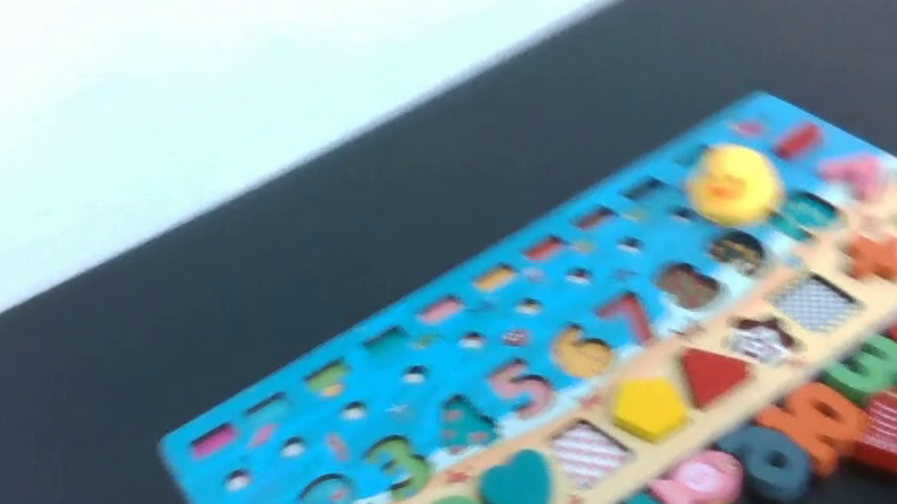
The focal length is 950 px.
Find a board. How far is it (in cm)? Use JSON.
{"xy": [232, 419], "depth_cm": 52.6}
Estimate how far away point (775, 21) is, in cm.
72.4
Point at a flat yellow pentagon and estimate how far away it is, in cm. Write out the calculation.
Location: (649, 408)
Endpoints: (618, 388), (682, 424)
Apparent size = sqrt((682 - 618)^2 + (424 - 388)^2) = 73 px
Real size ≈ 3.6 cm
Depth = focal length * real size / apparent size = 950 * 3.6 / 73 = 46.8 cm
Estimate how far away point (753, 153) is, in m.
0.581
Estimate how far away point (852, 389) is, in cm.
47.1
